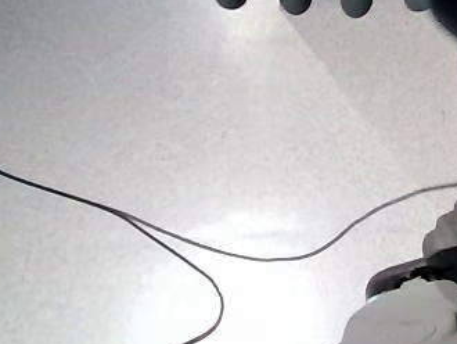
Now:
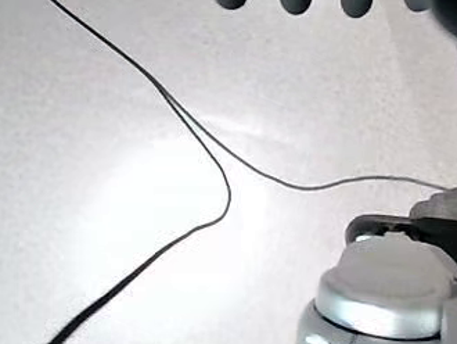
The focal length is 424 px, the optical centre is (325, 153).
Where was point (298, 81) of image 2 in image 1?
[265, 162]
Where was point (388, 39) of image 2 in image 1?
[336, 90]
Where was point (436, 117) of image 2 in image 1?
[412, 146]
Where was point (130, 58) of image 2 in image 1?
[96, 203]
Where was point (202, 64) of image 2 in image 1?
[168, 181]
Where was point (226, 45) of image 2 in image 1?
[184, 154]
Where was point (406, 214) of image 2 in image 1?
[419, 254]
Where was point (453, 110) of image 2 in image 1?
[425, 133]
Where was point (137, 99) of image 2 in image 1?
[115, 240]
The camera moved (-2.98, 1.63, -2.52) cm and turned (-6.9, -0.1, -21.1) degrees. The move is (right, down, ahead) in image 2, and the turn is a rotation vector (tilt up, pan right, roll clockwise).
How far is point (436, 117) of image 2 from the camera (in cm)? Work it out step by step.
Same point in image 1: (412, 146)
Lens distortion: small
Corrected for the turn = (412, 146) rotated by (6.9, 0.1, 21.1) degrees = (419, 128)
Disparity in x = 419 - 436 = -17 px
Pixels from centre = 419 - 325 = 94 px
Depth = (focal length · move right - pixels from centre · move ahead) / disparity = (424 · (-2.98) - 94 · (-2.52)) / (-17) = (-1263.52 - (-236.88)) / (-17) = -1026.64 / (-17) = 60.4 cm
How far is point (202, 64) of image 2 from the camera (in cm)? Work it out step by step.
Same point in image 1: (168, 181)
Lens distortion: small
Corrected for the turn = (168, 181) rotated by (6.9, 0.1, 21.1) degrees = (177, 72)
Disparity in x = 177 - 202 = -25 px
Pixels from centre = 177 - 325 = -148 px
Depth = (focal length · move right - pixels from centre · move ahead) / disparity = (424 · (-2.98) - (-148) · (-2.52)) / (-25) = (-1263.52 - 372.96) / (-25) = -1636.48 / (-25) = 65.5 cm
